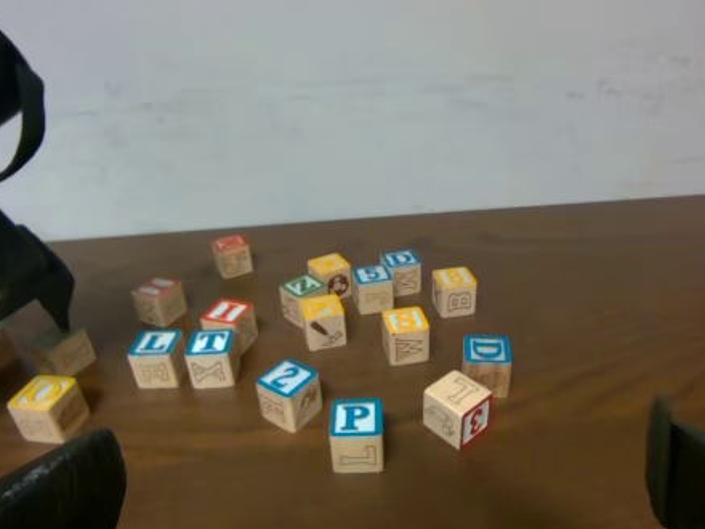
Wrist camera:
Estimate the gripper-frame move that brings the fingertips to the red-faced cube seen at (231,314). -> Move the gripper 116mm left, 113mm down and 279mm forward.
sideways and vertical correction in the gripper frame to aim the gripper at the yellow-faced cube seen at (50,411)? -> You'd move 202mm left and 128mm down.
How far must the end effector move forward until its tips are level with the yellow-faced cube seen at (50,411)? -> Around 180mm to go.
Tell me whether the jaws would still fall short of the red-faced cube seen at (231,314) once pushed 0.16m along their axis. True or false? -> true
